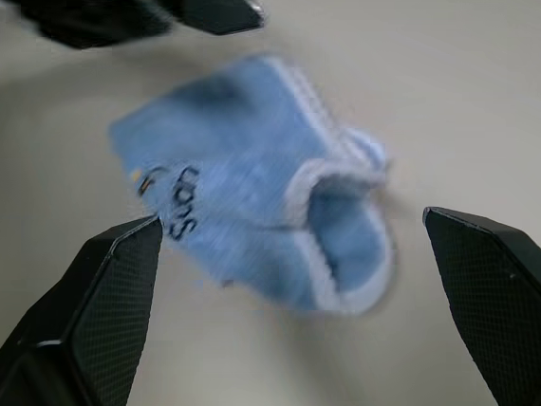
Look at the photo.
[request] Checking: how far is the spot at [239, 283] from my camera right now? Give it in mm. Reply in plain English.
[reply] The camera sees the spot at [239, 283] at a depth of 180 mm.
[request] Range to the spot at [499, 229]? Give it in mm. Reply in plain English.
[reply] From the lens, the spot at [499, 229] is about 78 mm away.
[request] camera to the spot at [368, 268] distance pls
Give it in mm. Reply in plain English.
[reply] From where the picture was taken, the spot at [368, 268] is about 179 mm away.
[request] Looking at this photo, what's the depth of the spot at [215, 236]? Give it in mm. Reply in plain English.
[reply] From the viewpoint of this photo, the spot at [215, 236] is 190 mm away.
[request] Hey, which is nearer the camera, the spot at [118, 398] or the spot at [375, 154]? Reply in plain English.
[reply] Comparing how far the spot at [118, 398] and the spot at [375, 154] are from the camera, the nearer is the spot at [118, 398].
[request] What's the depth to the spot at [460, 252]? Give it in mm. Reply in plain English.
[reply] The distance between the lens and the spot at [460, 252] is 87 mm.
